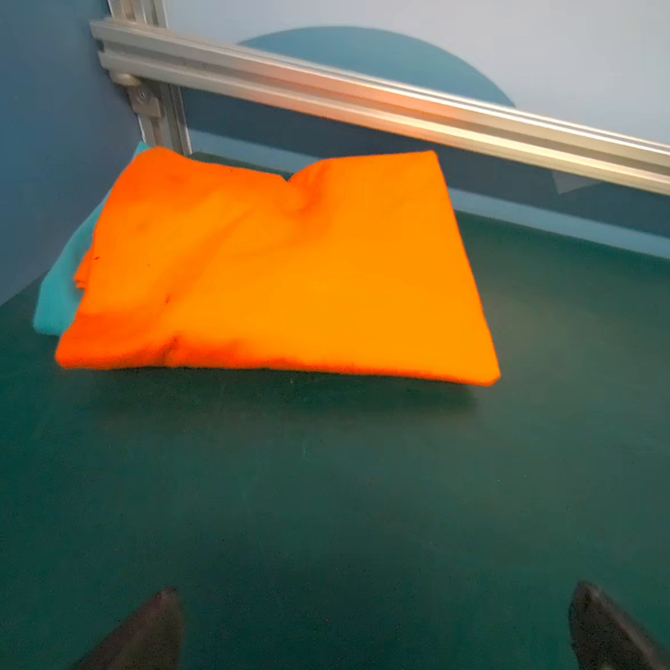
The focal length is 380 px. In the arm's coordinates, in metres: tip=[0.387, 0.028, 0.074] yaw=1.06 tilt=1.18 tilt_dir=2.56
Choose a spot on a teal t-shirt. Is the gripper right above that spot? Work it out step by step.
Teal t-shirt: pixel (64, 285)
Going straight down, the gripper lands at: (345, 632)
Error right in the image ≈ -0.159 m
Error up in the image ≈ 0.143 m
Image right, in the arm's axes = (cos(yaw), sin(yaw)) = (cos(1.06), sin(1.06)) = (0.489, 0.872)
Image up, in the arm's axes = (-sin(yaw), cos(yaw)) = (-0.872, 0.489)
Move = error right × image right + error up × image up = -0.159 × (0.489, 0.872) + 0.143 × (-0.872, 0.489) = (-0.202, -0.069) m
Target = tip + move = (0.387, 0.028) + (-0.202, -0.069) = (0.185, -0.041) m
Length of the move = √((-0.202)² + (-0.069)²) = 0.213 m
Lined up (within 0.02 m)? 0.213 ≥ 0.02, so no
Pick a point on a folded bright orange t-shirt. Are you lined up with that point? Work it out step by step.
Folded bright orange t-shirt: pixel (281, 273)
Going straight down, the gripper lands at: (345, 632)
Error right in the image ≈ -0.044 m
Error up in the image ≈ 0.140 m
Image right, in the arm's axes = (cos(yaw), sin(yaw)) = (cos(1.06), sin(1.06)) = (0.489, 0.872)
Image up, in the arm's axes = (-sin(yaw), cos(yaw)) = (-0.872, 0.489)
Move = error right × image right + error up × image up = -0.044 × (0.489, 0.872) + 0.140 × (-0.872, 0.489) = (-0.144, 0.030) m
Target = tip + move = (0.387, 0.028) + (-0.144, 0.030) = (0.243, 0.058) m
Length of the move = √((-0.144)² + 0.030²) = 0.147 m
Lined up (within 0.02 m)? 0.147 ≥ 0.02, so no
